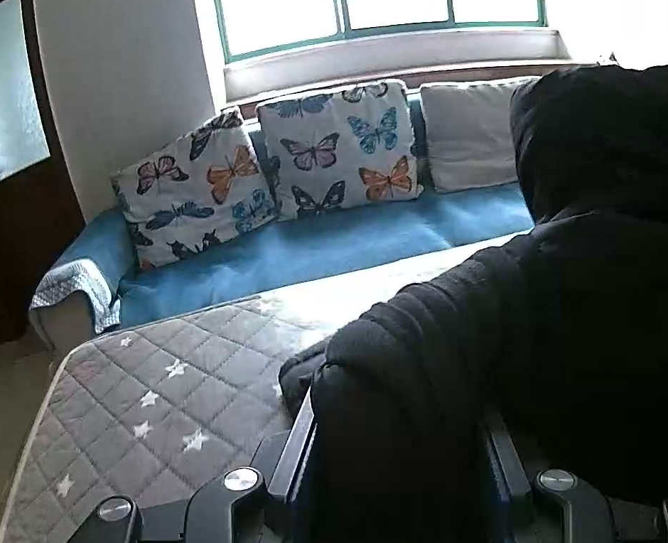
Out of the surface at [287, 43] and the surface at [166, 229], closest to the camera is the surface at [166, 229].
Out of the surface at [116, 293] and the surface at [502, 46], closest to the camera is the surface at [116, 293].
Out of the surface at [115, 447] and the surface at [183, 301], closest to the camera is the surface at [115, 447].
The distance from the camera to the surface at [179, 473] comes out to 0.4 m.
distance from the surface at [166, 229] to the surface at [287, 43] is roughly 1.6 m
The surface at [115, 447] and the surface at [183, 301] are 1.0 m apart.
